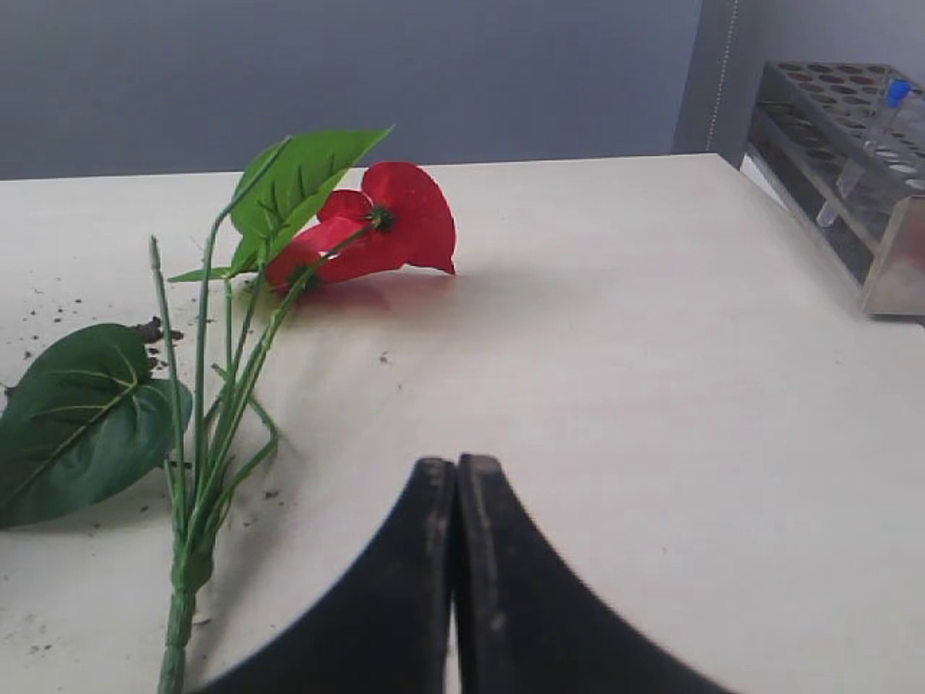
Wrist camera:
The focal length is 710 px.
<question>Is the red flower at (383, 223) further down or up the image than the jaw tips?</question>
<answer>In the image, the red flower at (383, 223) appears further up.</answer>
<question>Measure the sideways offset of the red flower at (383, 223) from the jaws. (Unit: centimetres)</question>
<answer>That's 4.6 cm left.</answer>
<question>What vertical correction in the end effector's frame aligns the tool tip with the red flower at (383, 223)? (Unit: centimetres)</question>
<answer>Shift 3.4 cm down.</answer>
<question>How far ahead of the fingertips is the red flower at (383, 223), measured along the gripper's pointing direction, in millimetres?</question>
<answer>366 mm ahead.</answer>
